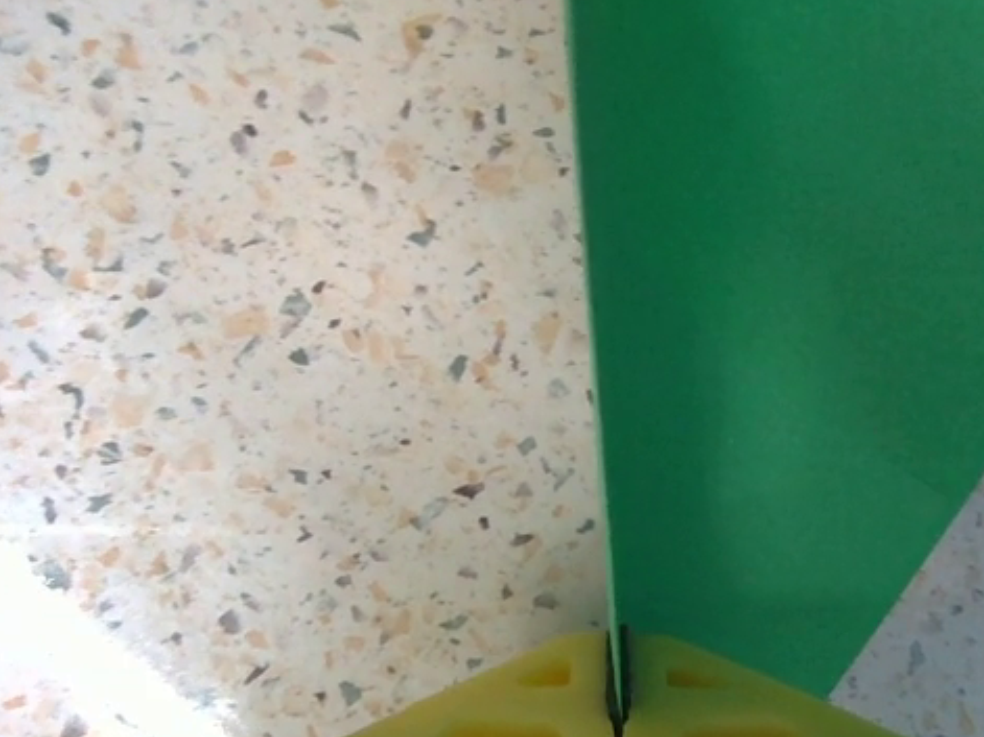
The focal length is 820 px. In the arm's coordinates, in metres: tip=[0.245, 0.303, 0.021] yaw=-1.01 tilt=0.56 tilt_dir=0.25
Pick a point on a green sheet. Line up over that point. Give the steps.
Green sheet: at (891, 101)
Going straight down, the gripper lands at: (604, 653)
Gap right in the image ≈ 0.040 m
Gap up in the image ≈ 0.073 m
Image right, in the arm's axes = (cos(yaw), sin(yaw)) = (cos(-1.01), sin(-1.01)) = (0.532, -0.847)
Image up, in the arm's axes = (-sin(yaw), cos(yaw)) = (0.847, 0.532)
Move = gap right × image right + gap up × image up = 0.040 × (0.532, -0.847) + 0.073 × (0.847, 0.532) = (0.083, 0.005) m
Target = tip + move = (0.245, 0.303) + (0.083, 0.005) = (0.328, 0.308) m
Distance to move = √(0.083² + 0.005²) = 0.083 m
Lined up to begin with (within 0.02 m)? 0.083 ≥ 0.02, so no
